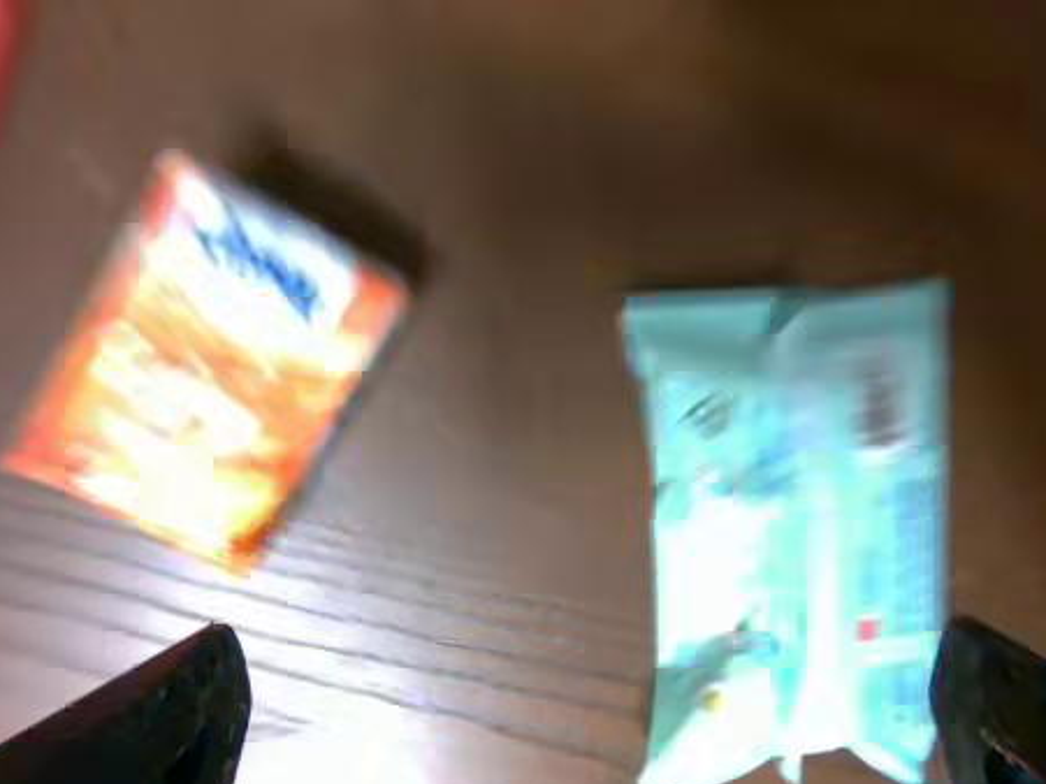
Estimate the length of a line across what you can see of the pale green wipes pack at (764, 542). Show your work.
True size ≈ 7.5 cm
Edge pixels: (652, 546), (946, 537)
Size in pixels = √((946 - 652)² + (546 - 537)²) = 294 px
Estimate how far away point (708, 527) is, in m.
0.174
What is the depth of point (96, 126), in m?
0.163
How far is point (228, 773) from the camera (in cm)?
8.7
